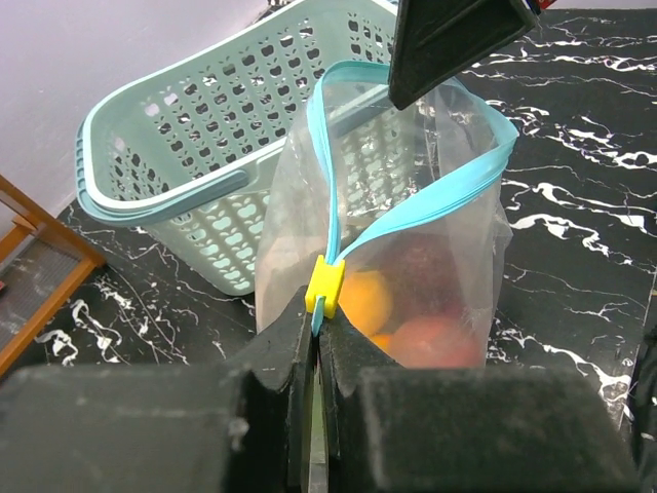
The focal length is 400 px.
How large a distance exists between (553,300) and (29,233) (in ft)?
2.130

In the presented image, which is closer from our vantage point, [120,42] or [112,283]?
[112,283]

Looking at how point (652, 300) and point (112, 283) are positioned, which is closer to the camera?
point (652, 300)

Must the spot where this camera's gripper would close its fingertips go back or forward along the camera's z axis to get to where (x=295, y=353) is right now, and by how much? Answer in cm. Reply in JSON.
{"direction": "back", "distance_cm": 6.1}

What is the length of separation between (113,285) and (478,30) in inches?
18.04

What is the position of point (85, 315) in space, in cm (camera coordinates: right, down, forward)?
(-27.3, 7.7, 46.2)

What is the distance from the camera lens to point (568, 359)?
306 millimetres

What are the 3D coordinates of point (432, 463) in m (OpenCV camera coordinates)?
(0.008, 0.015, 0.029)

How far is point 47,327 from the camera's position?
468 millimetres

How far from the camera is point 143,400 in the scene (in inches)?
1.24

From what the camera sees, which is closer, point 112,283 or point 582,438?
point 582,438

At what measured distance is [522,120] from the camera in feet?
1.500

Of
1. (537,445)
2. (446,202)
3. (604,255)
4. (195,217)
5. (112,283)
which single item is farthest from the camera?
(112,283)

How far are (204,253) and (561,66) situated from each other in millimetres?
481

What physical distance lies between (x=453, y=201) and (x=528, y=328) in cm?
22.9

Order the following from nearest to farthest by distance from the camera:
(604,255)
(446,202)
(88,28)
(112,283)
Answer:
(446,202), (604,255), (112,283), (88,28)

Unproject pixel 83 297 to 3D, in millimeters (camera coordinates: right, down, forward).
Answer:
(-286, 58, 481)

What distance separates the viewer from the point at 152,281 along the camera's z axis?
46.6cm

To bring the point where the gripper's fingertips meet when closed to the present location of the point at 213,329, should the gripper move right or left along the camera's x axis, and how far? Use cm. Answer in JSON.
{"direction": "left", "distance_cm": 10.7}

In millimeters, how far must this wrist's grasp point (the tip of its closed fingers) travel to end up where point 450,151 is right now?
138

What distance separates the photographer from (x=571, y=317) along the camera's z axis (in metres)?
0.322

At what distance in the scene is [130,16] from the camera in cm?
62.5

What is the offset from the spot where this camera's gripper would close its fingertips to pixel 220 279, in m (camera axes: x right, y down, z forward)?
(-0.093, 0.010, 0.229)

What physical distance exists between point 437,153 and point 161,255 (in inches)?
14.40

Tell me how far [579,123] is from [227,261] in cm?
40.0

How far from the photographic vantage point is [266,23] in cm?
39.0

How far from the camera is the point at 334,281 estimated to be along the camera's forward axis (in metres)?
0.116
